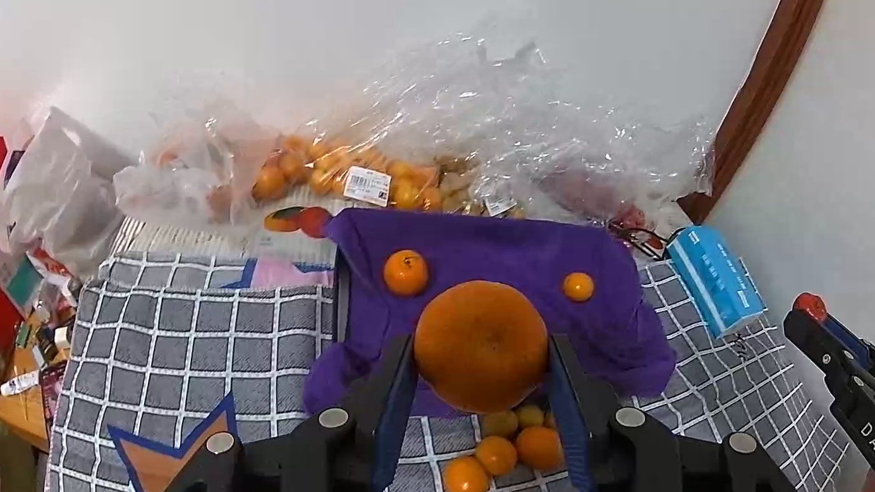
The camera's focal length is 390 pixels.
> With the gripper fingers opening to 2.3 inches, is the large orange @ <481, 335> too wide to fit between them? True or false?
False
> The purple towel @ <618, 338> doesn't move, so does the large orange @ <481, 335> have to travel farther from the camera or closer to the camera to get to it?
Farther
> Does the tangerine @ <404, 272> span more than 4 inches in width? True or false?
False
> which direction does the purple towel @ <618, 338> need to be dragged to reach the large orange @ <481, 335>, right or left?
Left
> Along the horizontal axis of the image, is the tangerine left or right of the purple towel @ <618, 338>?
Left
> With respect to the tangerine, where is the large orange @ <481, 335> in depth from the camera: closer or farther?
Closer
